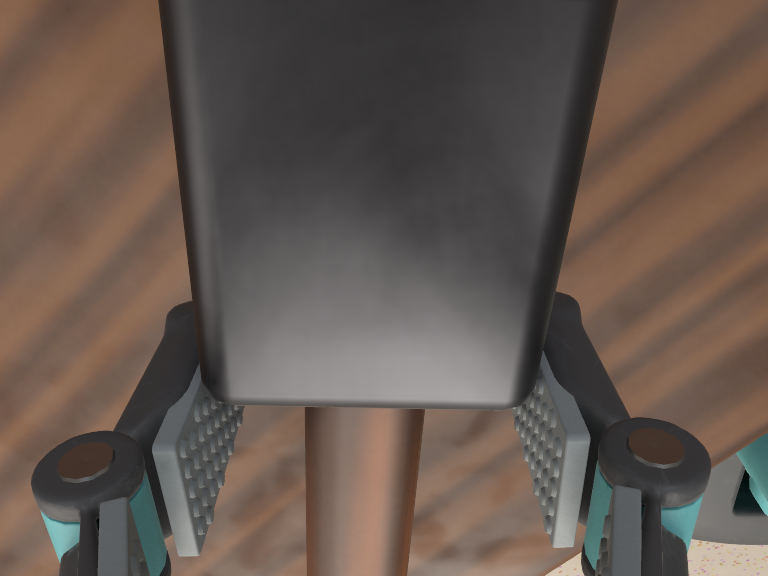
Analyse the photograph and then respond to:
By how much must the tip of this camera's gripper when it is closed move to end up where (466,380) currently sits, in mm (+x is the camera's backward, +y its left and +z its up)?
(25, -15, 3)

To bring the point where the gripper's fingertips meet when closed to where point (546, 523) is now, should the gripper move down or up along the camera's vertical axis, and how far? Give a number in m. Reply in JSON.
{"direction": "down", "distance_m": 0.021}

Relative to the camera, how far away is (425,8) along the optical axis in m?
0.08

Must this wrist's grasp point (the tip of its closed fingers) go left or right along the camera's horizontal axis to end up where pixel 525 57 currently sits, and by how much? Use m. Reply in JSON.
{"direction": "right", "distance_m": 0.019}

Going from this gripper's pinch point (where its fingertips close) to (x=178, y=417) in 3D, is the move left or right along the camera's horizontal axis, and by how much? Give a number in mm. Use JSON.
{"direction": "left", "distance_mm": 30}

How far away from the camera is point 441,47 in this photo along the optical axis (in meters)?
0.08

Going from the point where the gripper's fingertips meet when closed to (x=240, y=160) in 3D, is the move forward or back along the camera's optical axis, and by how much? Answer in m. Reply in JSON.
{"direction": "back", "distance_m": 0.046}

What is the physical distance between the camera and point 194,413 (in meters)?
0.11

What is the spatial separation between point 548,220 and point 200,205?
47 millimetres

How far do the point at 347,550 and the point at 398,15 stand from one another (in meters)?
0.11

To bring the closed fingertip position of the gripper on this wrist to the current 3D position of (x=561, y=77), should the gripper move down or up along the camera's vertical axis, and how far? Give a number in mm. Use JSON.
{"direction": "up", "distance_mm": 43}

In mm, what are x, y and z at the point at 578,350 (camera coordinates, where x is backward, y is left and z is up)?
(-121, -34, -11)

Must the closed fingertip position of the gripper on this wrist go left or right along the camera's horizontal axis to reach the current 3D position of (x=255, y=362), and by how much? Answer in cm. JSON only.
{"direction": "left", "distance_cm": 1.8}

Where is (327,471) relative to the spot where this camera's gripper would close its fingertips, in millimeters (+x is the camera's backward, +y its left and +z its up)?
(-3, 9, -19)

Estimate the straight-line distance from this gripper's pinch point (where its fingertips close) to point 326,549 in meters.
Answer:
0.04

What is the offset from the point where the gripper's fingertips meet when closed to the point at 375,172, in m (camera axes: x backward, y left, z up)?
(0.045, -0.001, 0.033)

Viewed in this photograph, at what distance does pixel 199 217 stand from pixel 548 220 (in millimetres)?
48

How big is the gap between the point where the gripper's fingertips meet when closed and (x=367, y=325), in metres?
0.03

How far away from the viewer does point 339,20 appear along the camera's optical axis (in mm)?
81

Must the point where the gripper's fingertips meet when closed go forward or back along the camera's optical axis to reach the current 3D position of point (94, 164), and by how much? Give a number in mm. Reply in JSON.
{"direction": "forward", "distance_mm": 49}
